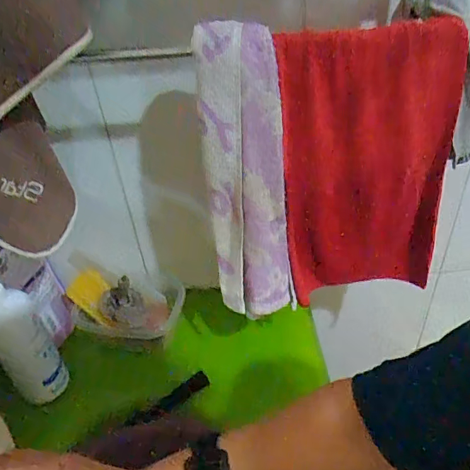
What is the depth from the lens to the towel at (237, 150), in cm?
48.1
